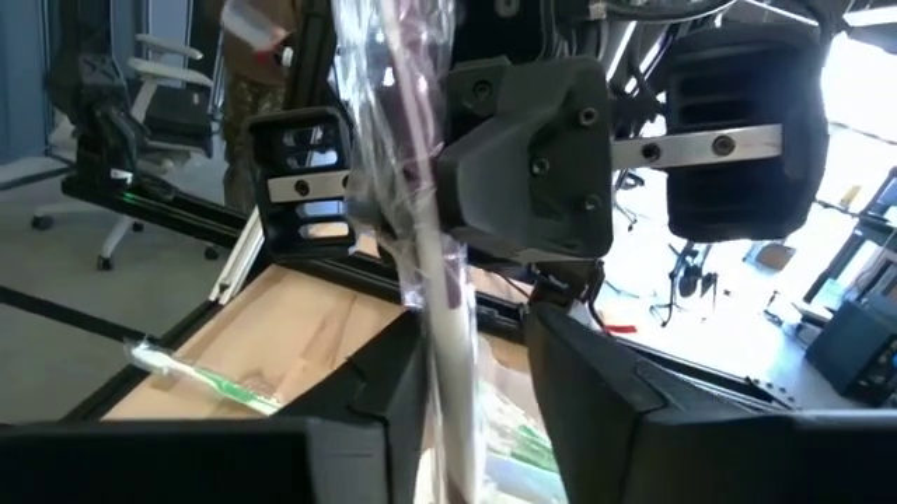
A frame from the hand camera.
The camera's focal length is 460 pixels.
> If one sentence says the toothbrush @ (x=150, y=357) is not left of centre and another says the toothbrush @ (x=150, y=357) is not right of centre, which sentence is wrong, the second or the first?
the first
> Which side of the wrapper @ (x=394, y=32), left or right as the camera sees it, would you poke so that it slides farther from the toothbrush @ (x=150, y=357)?
left
> Rotating the picture 90 degrees counterclockwise, which would sit farther right, the wrapper @ (x=394, y=32) or the toothbrush @ (x=150, y=357)?
the toothbrush
> Which fits the blank to make this true, farther from or closer to: 'the wrapper @ (x=394, y=32) is ___ the camera than the toothbrush @ (x=150, y=357)'?
closer to
